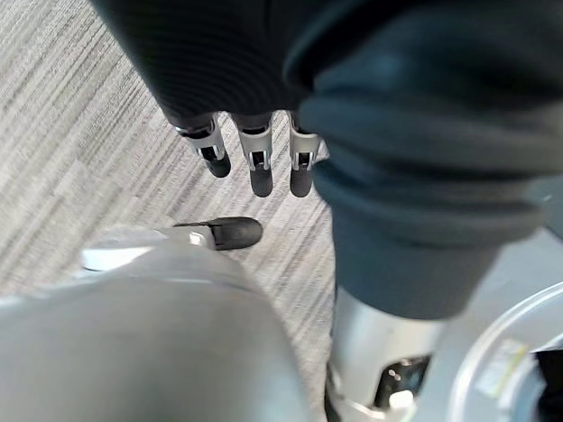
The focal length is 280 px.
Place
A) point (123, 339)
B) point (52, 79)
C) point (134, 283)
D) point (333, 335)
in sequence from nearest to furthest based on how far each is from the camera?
point (333, 335)
point (123, 339)
point (134, 283)
point (52, 79)

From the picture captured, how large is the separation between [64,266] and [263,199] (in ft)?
1.192

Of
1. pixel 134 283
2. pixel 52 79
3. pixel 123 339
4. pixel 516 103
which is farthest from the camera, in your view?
pixel 52 79

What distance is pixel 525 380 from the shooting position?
0.373m

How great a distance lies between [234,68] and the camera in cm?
7.1

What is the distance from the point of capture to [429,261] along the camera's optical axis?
0.063 metres

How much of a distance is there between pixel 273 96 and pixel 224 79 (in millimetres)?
14

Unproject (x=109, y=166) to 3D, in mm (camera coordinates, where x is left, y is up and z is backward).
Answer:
(299, 77, -508)

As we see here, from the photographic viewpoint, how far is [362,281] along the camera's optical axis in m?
0.073

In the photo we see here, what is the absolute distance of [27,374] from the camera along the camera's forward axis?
0.366ft

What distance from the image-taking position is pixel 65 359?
12.1 cm

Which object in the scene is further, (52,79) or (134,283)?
(52,79)

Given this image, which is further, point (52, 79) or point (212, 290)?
point (52, 79)

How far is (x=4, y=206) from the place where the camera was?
47.3 centimetres

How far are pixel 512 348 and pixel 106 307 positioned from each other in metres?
0.519

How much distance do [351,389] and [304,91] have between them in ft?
0.309

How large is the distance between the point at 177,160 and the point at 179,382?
46.5 cm

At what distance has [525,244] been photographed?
0.469 meters

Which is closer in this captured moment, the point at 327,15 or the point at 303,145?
the point at 327,15

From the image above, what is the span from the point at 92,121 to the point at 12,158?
0.138m

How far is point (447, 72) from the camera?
0.046 metres

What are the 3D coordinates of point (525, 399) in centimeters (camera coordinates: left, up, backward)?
(-33.3, -25.7, -36.2)

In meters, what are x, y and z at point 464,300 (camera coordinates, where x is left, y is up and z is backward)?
(-0.048, -0.024, -0.073)
